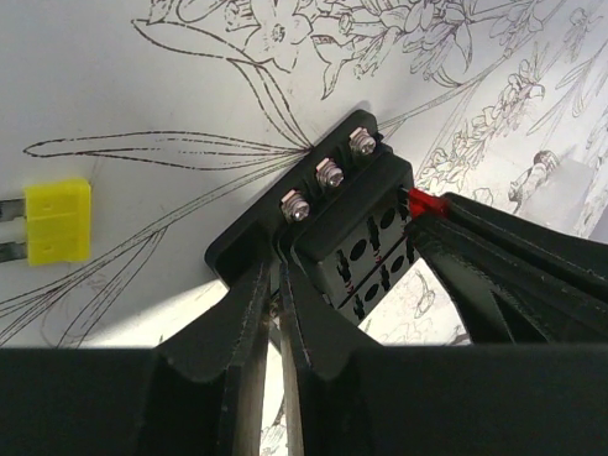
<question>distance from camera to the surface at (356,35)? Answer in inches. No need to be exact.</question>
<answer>It's 5 inches away.</answer>
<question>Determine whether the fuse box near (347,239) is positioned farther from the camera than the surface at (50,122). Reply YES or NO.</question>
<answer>YES</answer>
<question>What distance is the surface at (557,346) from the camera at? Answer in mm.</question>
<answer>Around 36 millimeters.</answer>
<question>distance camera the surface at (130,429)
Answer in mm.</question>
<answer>36 millimeters or so.</answer>
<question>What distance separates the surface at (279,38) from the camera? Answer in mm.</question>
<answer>I'd say 120 millimeters.</answer>
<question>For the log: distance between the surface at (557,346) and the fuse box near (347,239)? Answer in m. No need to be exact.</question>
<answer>The distance is about 0.11 meters.</answer>
